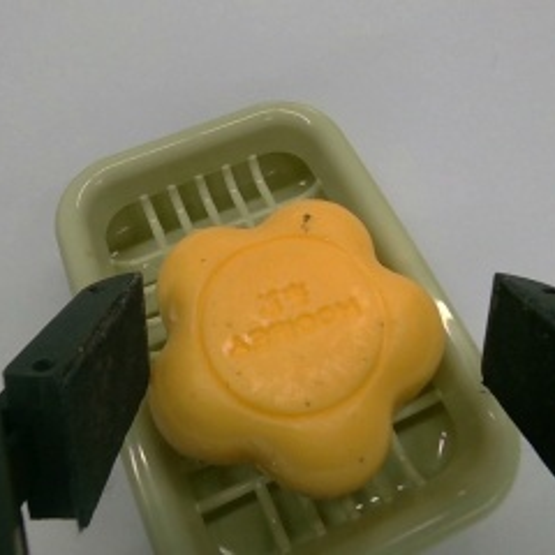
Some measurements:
| depth reading for the pale green soap dish (millimeters) | 147 |
| the orange flower-shaped soap width (millimeters) | 59 |
| the orange flower-shaped soap depth (from camera) (millimeters) | 100 |
